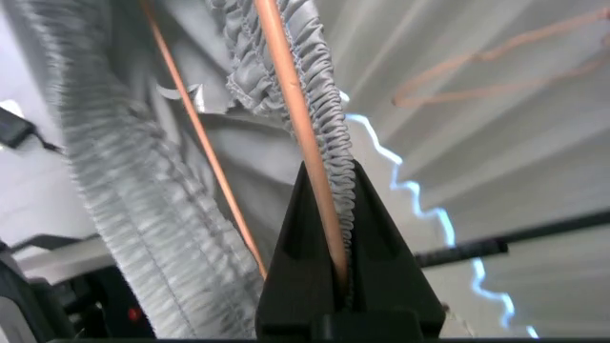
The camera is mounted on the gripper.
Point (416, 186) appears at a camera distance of 55.3 inches.
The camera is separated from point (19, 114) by 40.6 inches.
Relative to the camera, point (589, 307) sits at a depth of 40.1 inches.
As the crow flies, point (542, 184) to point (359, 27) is 34.7 inches.
